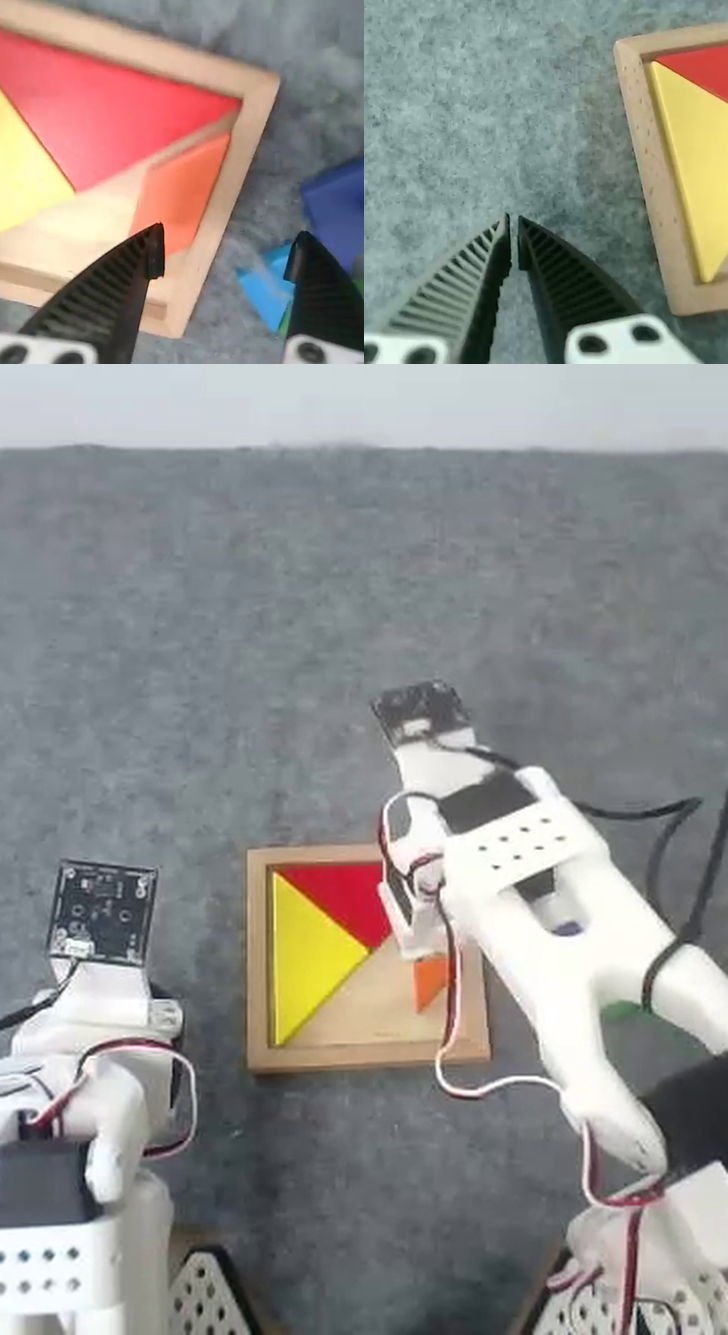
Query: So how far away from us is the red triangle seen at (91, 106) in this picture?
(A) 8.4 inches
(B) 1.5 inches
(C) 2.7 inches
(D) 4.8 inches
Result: D
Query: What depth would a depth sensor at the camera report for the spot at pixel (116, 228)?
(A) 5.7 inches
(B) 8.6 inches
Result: A
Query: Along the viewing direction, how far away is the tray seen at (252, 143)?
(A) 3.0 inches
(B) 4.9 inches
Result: B
